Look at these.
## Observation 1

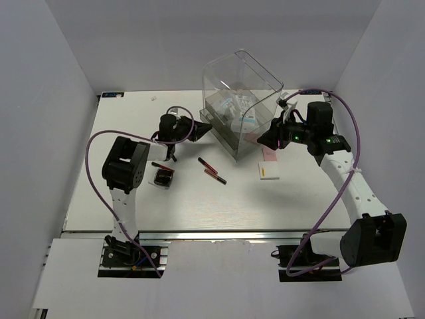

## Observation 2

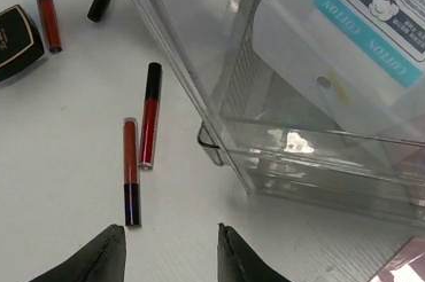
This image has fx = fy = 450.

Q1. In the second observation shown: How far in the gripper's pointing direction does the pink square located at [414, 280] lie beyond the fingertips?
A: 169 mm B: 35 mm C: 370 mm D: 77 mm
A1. D

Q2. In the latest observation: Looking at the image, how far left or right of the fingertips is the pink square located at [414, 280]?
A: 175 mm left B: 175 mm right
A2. B

